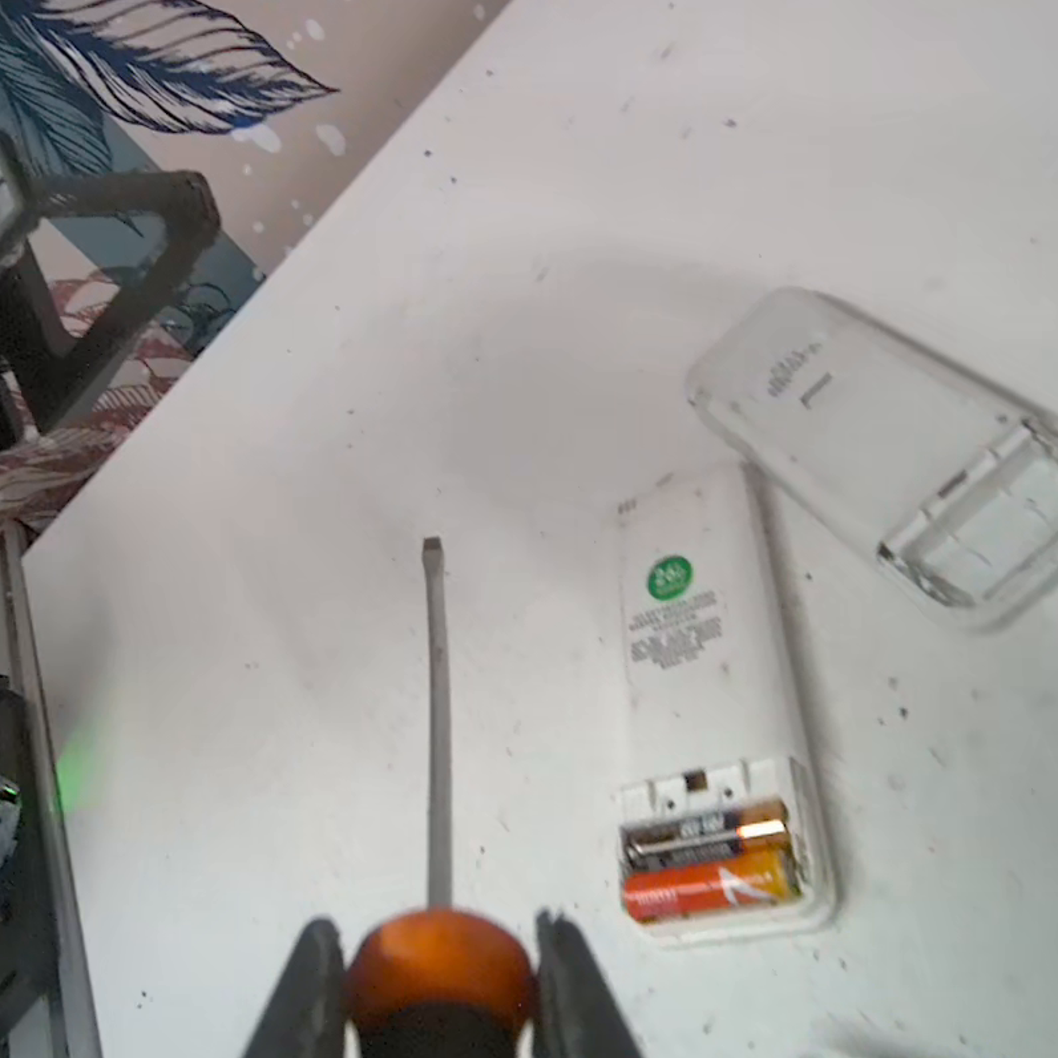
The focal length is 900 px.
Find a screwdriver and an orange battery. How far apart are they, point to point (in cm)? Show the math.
Screwdriver: pixel (441, 977), depth: about 8.4 cm
Orange battery: pixel (734, 883), depth: about 21.6 cm
Difference across the image: about 8.7 cm
Depth difference = 21.6 - 8.4 = 13.2 cm
Straight-line distance = sqrt(difference across the image^2 + depth difference^2) = sqrt(8.7^2 + 13.2^2) = 15.8 cm
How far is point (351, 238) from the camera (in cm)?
61.9
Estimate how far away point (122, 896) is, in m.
0.37
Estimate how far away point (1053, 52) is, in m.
0.33
